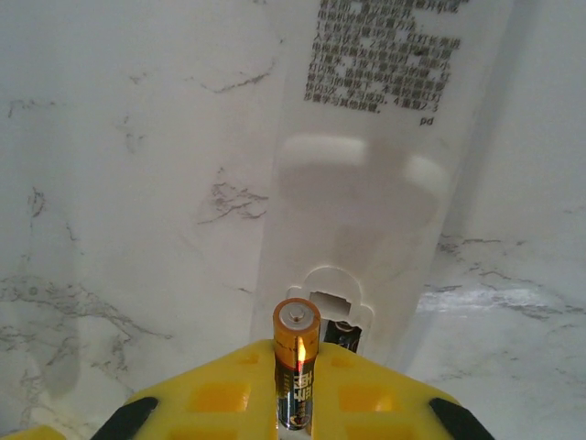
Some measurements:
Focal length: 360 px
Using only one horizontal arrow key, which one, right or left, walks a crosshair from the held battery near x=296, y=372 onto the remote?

right

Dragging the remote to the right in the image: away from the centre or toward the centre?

away from the centre

